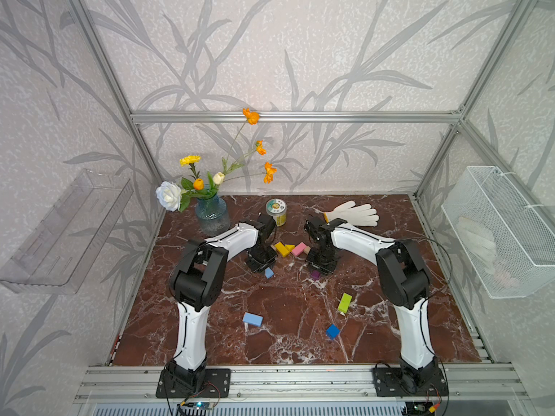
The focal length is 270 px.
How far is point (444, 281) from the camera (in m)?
0.961
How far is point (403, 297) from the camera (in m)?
0.550
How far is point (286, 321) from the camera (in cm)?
87.0
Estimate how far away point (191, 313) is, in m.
0.573
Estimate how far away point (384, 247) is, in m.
0.584
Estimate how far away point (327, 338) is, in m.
0.834
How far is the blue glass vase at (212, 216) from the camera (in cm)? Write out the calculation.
Opposite edges: (198, 219), (227, 212)
True size ≈ 11.2 cm
Apparent size = √((227 − 198)² + (219 − 212)²) = 30 px
Distance = focal length × true size / apparent size = 270 × 11.2 / 30 = 100.8 cm
